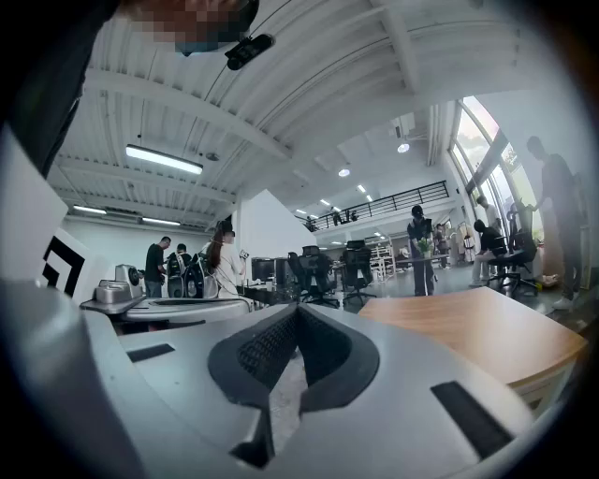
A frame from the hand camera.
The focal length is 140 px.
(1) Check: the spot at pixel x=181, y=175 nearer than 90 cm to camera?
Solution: Nope
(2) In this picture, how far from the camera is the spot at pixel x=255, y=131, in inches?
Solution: Approximately 59.4 in.
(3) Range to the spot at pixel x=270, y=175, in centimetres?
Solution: It's about 228.7 cm away.
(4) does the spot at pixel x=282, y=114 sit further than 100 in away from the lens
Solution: Nope
